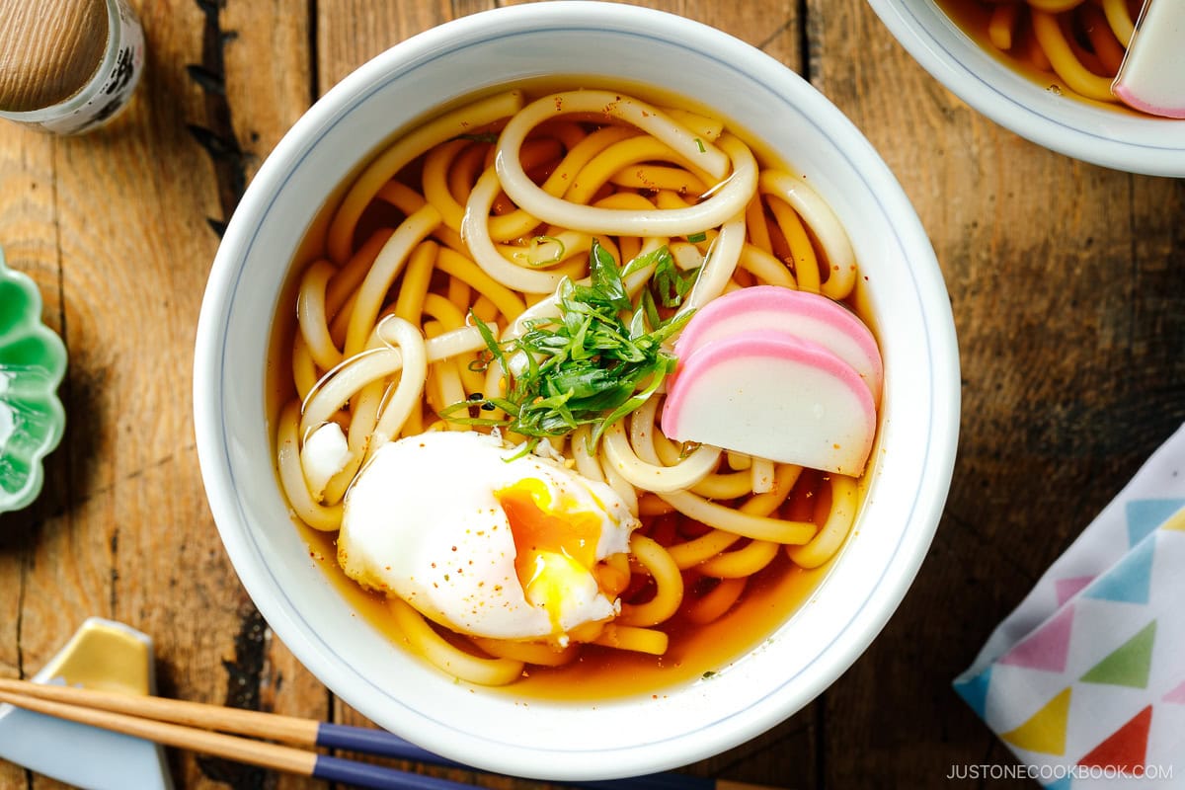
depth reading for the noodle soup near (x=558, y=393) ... 36.6 centimeters
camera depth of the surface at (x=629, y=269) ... 37.5 centimeters
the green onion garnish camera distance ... 36.4 centimeters
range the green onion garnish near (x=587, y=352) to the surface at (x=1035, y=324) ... 13.1 centimeters
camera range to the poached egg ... 36.1 centimeters
